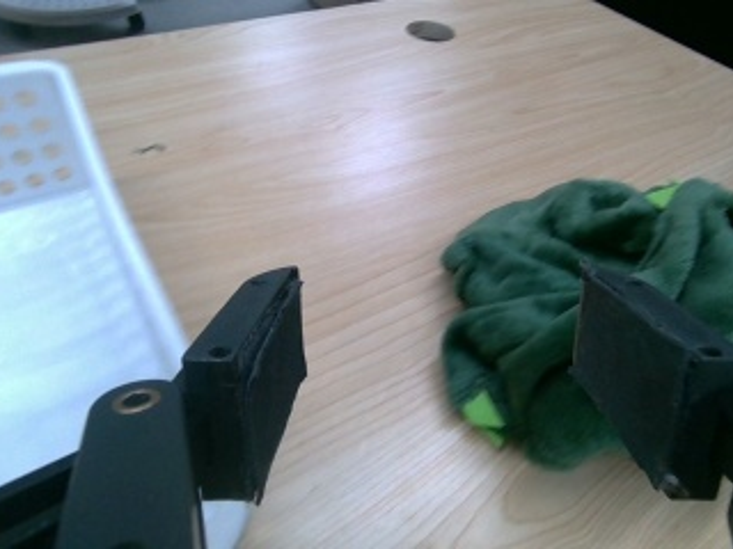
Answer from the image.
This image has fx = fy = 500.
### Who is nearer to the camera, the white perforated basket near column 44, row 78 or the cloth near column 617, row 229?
cloth

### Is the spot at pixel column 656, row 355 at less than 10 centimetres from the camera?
yes

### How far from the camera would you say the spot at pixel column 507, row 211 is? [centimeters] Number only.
27.5

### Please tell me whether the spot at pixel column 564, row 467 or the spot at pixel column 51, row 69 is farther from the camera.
spot at pixel column 51, row 69

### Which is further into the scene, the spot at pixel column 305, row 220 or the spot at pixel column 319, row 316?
spot at pixel column 305, row 220

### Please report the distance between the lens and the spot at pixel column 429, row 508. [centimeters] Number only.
19.4

